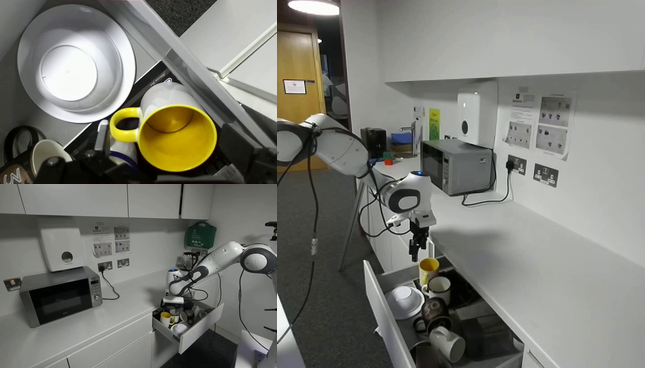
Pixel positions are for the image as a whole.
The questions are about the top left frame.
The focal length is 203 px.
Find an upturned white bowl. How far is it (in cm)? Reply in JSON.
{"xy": [67, 72], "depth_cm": 24.9}
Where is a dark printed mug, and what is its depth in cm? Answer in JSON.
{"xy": [8, 183], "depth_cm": 26.3}
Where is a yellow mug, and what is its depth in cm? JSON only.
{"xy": [177, 142], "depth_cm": 27.5}
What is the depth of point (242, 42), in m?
0.363
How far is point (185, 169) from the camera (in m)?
0.225
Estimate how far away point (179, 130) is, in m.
0.296
